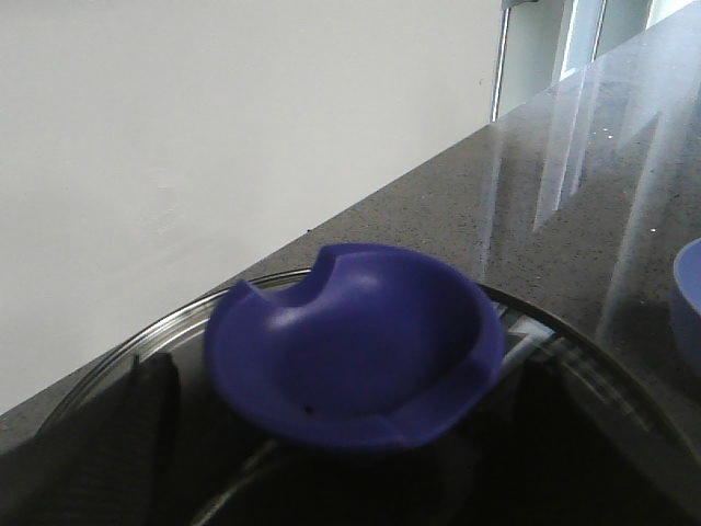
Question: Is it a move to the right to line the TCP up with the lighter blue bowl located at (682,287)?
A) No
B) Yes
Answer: B)

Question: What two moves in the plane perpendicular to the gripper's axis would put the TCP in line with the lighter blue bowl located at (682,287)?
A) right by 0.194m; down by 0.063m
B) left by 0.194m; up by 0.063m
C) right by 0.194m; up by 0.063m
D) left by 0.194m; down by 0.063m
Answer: A)

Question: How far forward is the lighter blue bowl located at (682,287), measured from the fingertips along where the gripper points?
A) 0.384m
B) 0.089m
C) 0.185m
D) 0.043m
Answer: C)

